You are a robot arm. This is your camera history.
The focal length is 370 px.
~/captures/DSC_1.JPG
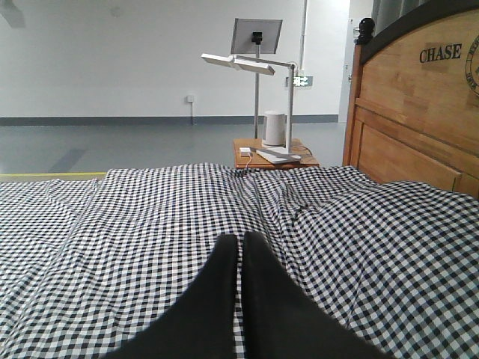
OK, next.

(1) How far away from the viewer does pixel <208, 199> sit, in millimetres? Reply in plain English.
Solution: Estimated at 1126 mm.
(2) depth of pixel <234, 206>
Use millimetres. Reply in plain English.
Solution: Around 1093 mm.
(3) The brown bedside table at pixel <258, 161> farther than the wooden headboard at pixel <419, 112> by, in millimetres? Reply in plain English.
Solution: By about 666 mm.
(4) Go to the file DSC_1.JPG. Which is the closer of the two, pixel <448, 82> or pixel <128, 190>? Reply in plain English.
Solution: Pixel <448, 82> is closer to the camera.
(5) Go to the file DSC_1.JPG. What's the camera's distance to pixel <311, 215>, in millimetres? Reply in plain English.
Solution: About 1021 mm.
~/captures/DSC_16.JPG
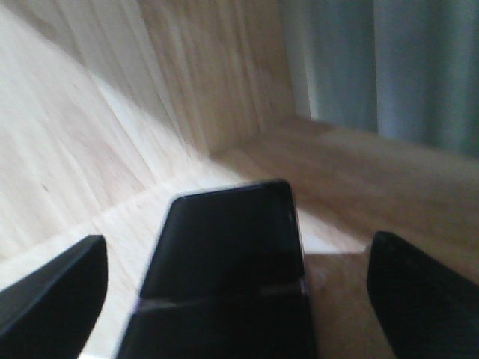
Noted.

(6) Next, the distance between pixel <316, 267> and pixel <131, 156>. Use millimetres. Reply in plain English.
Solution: Looks like 141 mm.
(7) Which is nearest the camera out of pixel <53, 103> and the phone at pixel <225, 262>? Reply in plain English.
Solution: Closer: the phone at pixel <225, 262>
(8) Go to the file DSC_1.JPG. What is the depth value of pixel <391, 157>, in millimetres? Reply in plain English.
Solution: It's 1268 mm away.
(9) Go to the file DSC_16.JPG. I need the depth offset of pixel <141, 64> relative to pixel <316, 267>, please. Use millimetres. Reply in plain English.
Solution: Roughly 66 mm farther from the camera.
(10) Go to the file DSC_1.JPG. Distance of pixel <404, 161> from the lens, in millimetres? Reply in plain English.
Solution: It's about 1189 mm away.
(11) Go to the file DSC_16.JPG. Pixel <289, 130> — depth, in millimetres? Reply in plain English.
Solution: About 293 mm from the camera.
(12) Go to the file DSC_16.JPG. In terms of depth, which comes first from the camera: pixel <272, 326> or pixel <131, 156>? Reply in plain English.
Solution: Looks like pixel <272, 326>.
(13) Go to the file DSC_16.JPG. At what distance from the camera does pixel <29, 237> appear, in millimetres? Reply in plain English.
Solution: Pixel <29, 237> sits about 225 mm away.
